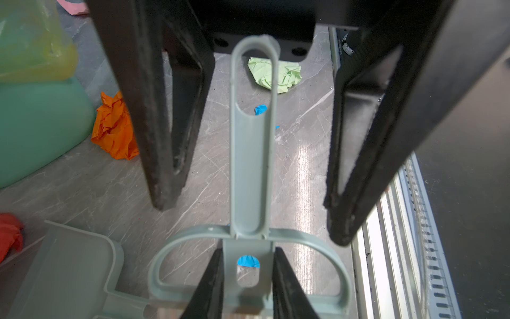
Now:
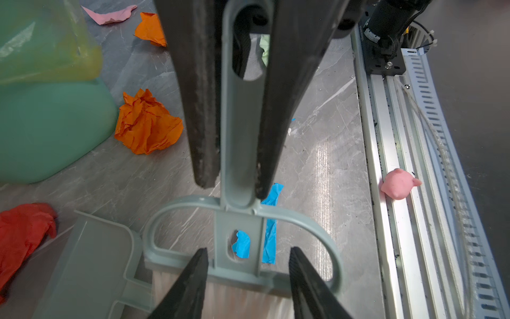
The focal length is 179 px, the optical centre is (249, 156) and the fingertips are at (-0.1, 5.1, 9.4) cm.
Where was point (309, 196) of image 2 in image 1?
[291, 201]
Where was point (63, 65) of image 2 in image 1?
[35, 65]
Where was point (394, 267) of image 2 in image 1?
[365, 264]
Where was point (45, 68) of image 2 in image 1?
[14, 68]
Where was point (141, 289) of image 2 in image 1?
[124, 302]
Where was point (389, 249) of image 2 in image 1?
[361, 249]
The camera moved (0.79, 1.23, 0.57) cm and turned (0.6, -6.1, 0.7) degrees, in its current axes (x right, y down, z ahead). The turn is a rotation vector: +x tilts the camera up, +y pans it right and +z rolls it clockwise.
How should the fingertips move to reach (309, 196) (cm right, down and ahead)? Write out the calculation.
Same point in image 1: (291, 201)
Lens distortion: small
With the camera's turn undone = (291, 201) rotated by (-0.6, 6.1, -0.7) degrees = (312, 204)
Parallax in y = 204 - 196 = 8 px, too small to triangulate
Depth ≈ 26.2 cm
Right of the camera ≈ 8.8 cm
Down from the camera ≈ 5.6 cm
Offset = (right, down, depth) - fingertips = (8.8, 5.6, 26.2) - (-0.1, 5.1, 9.4) = (8.9, 0.5, 16.8) cm
Between the fingers? no
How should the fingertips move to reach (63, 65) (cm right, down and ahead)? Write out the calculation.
Same point in image 1: (35, 65)
Lens distortion: small
With the camera's turn undone = (35, 65) rotated by (-0.6, 6.1, -0.7) degrees = (76, 79)
Parallax in y = 79 - 65 = 14 px
Pixels from centre = 79 - 156 = -77 px
Depth = (focal length * move down - pixels from centre * move ahead) / parallax = (179 * 1.23 - (-77) * 0.57) / 14 = (220.17 - (-43.89)) / 14 = 264.06 / 14 = 18.9 cm
Right of the camera ≈ -19.7 cm
Down from the camera ≈ -9.0 cm
Offset = (right, down, depth) - fingertips = (-19.7, -9.0, 18.9) - (-0.1, 5.1, 9.4) = (-19.6, -14.1, 9.5) cm
Between the fingers? no
